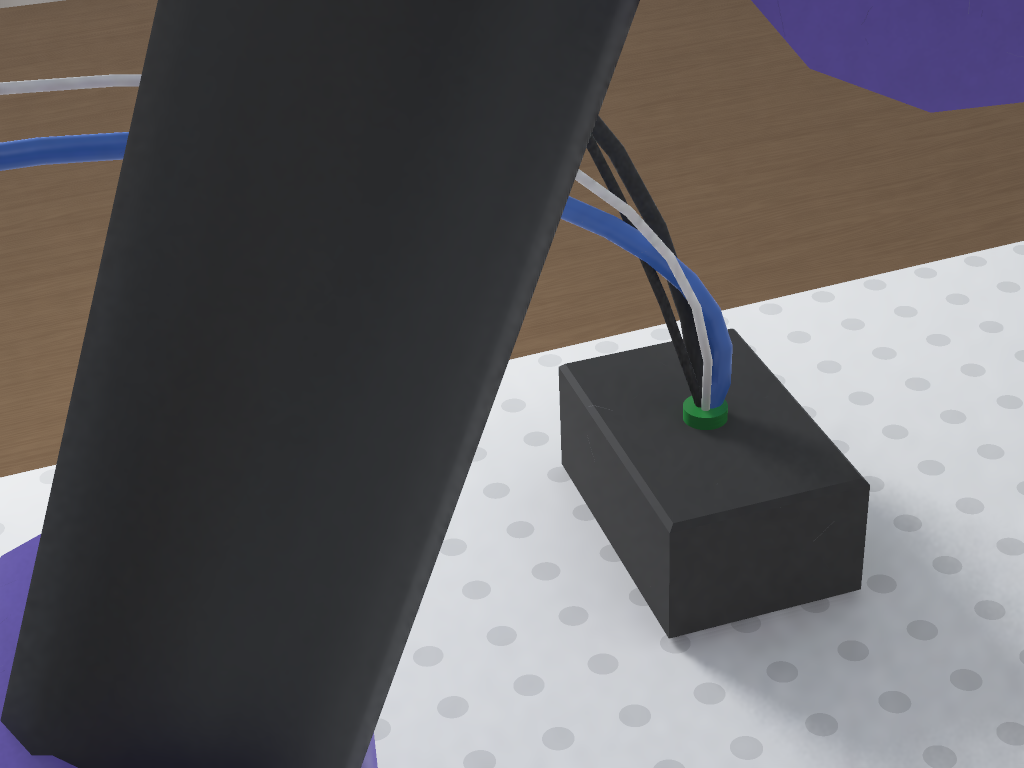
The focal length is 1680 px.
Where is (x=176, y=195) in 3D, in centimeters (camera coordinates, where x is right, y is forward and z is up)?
(-4.6, 23.3, 2.6)

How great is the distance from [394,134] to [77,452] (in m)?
0.08

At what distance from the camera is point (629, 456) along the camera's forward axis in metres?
0.56

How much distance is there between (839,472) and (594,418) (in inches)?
3.47

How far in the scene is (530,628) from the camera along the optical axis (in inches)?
22.28

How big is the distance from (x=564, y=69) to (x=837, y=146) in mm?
2181

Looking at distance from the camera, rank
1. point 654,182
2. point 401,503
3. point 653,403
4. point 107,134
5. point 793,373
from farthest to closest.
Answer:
point 654,182 > point 793,373 > point 653,403 > point 107,134 > point 401,503

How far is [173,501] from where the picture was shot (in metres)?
0.25

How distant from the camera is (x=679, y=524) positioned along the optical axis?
53.3cm

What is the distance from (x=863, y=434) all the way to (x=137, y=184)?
17.95 inches

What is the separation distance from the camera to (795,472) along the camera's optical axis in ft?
1.81

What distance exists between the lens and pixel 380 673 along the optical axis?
0.28 m

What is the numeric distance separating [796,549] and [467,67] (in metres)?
0.36

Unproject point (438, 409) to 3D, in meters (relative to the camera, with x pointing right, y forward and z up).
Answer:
(-0.011, 0.251, -0.004)

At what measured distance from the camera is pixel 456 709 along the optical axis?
535 millimetres

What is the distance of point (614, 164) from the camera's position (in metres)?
0.55

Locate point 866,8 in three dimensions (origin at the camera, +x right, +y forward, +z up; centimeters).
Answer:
(4.6, 22.0, 4.9)

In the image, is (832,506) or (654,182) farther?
(654,182)

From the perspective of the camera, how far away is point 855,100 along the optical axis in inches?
97.26

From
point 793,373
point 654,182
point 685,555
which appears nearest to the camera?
point 685,555

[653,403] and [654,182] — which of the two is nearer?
[653,403]

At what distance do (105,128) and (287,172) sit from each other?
237.8 cm

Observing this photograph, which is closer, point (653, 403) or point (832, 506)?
point (832, 506)
